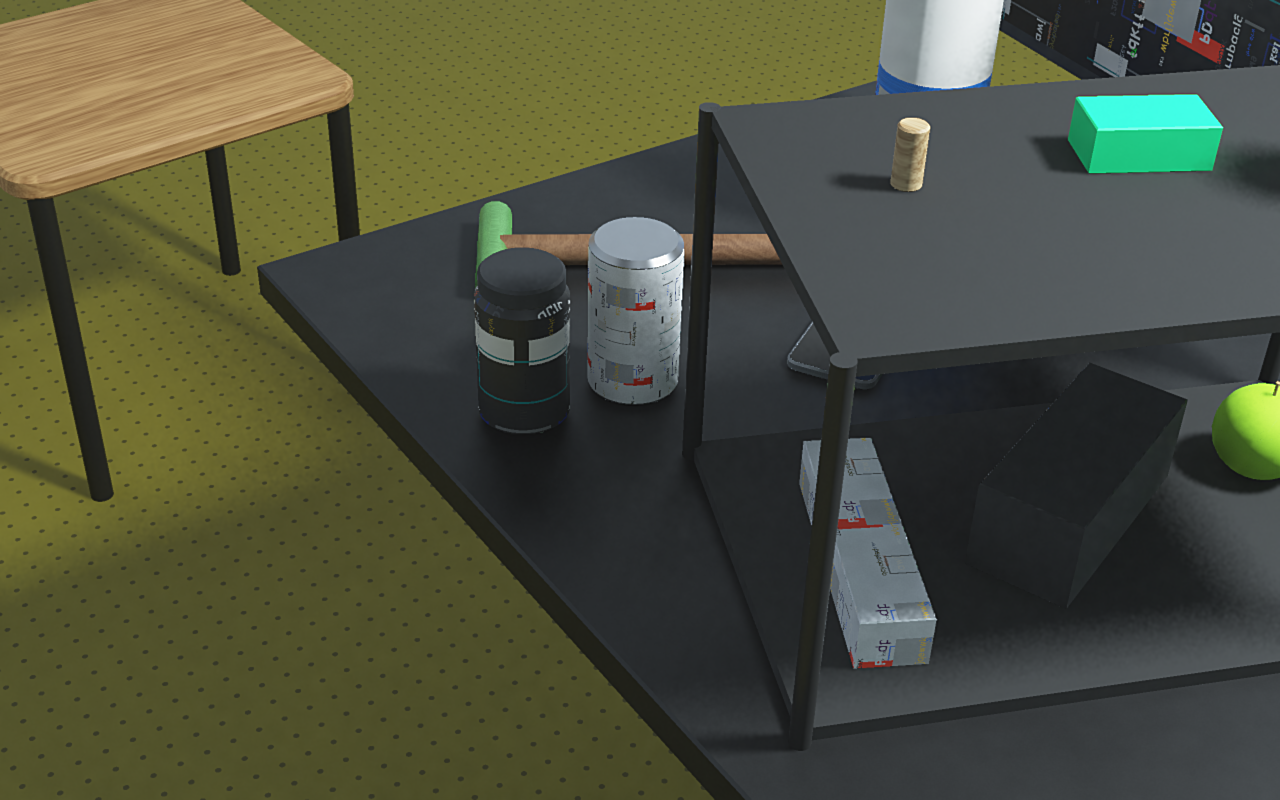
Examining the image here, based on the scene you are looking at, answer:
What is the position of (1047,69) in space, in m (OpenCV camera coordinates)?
(0.770, -0.625, 3.215)

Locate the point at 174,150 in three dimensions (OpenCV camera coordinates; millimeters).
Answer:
(-533, -286, 1947)

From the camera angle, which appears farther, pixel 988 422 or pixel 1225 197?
pixel 988 422

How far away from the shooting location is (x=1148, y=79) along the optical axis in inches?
41.92

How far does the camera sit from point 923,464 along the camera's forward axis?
3.792 feet

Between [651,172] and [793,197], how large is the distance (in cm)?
57.7

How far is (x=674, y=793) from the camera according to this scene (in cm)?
177.5

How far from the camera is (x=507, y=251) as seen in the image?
45.50 inches

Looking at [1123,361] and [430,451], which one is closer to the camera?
[430,451]

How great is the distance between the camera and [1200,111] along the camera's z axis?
966 mm

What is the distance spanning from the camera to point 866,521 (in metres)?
1.048

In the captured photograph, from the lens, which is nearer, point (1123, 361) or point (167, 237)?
point (1123, 361)

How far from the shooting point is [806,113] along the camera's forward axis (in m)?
1.016

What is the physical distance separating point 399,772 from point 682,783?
29.8 centimetres

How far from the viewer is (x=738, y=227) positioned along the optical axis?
142.6cm

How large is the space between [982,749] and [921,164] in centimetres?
33.1

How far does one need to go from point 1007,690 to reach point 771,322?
412mm
